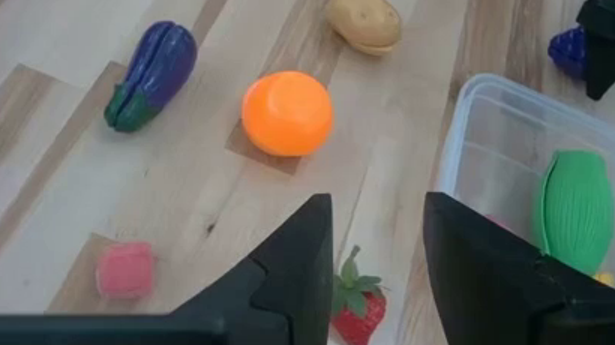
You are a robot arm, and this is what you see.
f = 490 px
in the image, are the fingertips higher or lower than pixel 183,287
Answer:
higher
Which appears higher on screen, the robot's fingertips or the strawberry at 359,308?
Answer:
the robot's fingertips
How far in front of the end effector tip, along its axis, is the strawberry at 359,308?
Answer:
10.6 centimeters
